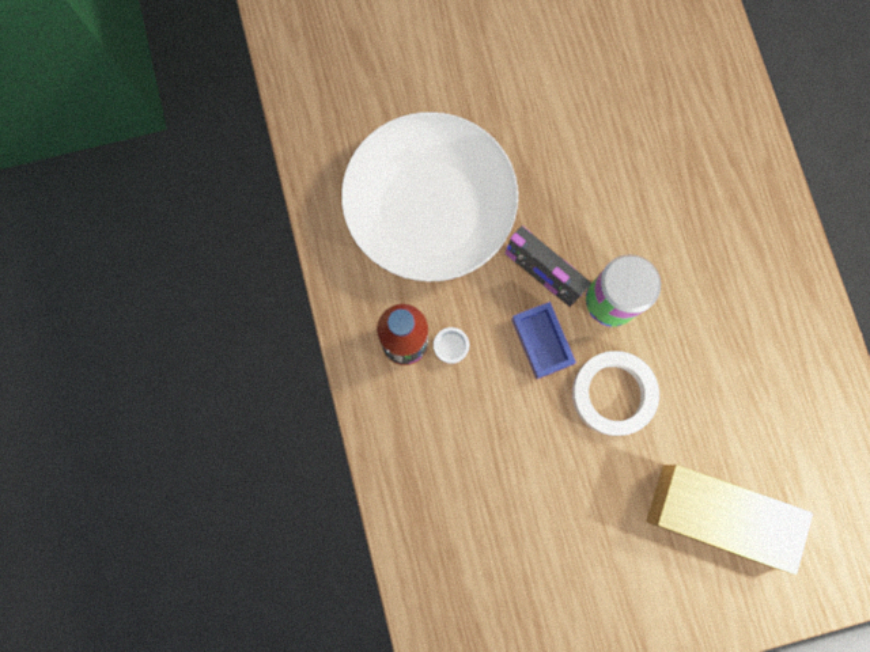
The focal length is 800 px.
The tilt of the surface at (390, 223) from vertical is 88 deg.
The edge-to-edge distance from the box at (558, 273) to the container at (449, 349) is 125mm.
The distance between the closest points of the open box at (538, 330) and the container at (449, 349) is 68mm.
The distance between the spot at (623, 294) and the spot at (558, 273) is 87mm.
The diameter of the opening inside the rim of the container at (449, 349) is 40mm.
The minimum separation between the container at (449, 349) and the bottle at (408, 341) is 8mm.
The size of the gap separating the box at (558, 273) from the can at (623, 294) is 6mm.
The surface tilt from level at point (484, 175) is 35 deg.
